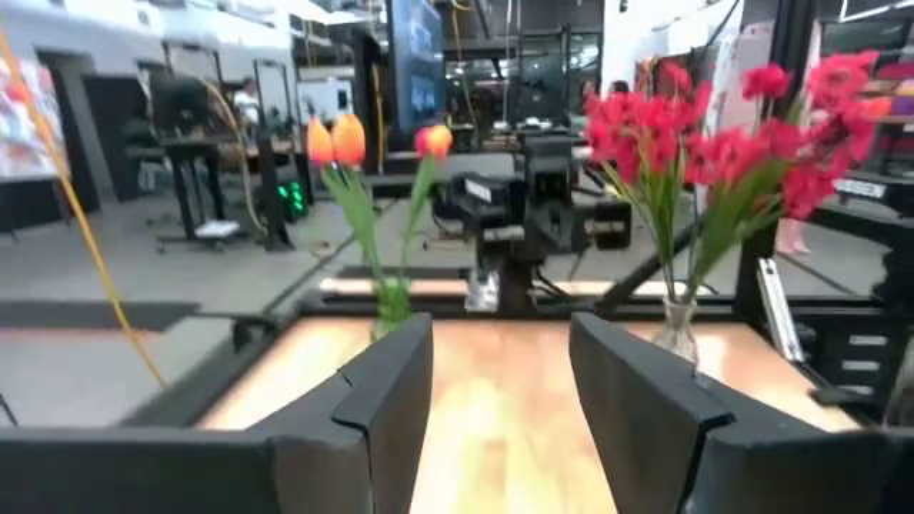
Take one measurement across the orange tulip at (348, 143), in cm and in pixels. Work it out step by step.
Actual span ≈ 4.7 cm
Edge pixels: (348, 114), (348, 164)
Span in the image = 164 - 114 = 50 px
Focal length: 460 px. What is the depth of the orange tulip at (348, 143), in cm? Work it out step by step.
Distance = focal length × actual span / span in the image = 460 × 4.7 / 50 = 43.2 cm
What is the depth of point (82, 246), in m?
4.57
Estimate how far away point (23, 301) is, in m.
3.23
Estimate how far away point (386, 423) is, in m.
0.07
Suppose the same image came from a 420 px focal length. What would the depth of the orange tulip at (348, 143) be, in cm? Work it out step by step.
Distance = focal length × actual span / span in the image = 420 × 4.7 / 50 = 39.5 cm
